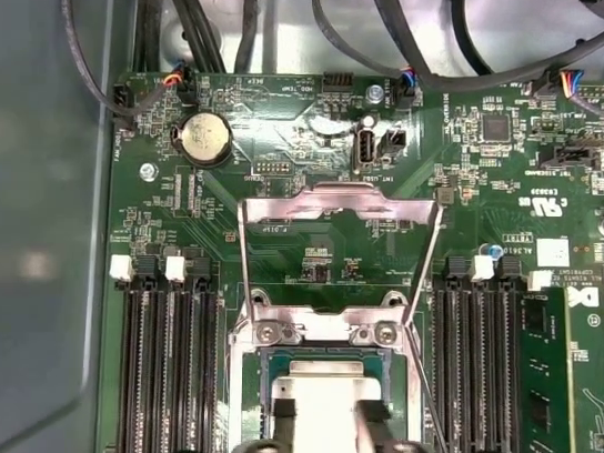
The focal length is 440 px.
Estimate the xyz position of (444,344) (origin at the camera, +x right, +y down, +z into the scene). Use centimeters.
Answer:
(5.7, 4.7, 17.5)

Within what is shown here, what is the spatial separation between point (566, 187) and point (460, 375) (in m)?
0.091

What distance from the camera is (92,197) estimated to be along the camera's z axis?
0.174 meters

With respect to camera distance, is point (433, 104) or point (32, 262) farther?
point (433, 104)

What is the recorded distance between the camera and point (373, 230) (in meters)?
0.182

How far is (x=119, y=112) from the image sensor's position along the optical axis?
6.60 inches

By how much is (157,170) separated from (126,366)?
8.0 cm

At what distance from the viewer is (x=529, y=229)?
0.602ft

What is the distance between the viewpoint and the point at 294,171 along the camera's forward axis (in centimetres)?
18.4

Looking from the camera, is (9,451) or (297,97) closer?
(9,451)

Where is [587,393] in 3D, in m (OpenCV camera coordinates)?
(0.116, 0.068, 0.176)

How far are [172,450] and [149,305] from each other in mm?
57

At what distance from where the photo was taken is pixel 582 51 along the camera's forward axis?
178 mm

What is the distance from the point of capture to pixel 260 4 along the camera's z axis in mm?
208

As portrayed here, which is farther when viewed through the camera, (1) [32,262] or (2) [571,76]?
(2) [571,76]

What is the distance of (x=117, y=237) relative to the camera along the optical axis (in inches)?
7.08

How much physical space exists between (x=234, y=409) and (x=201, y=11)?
175mm
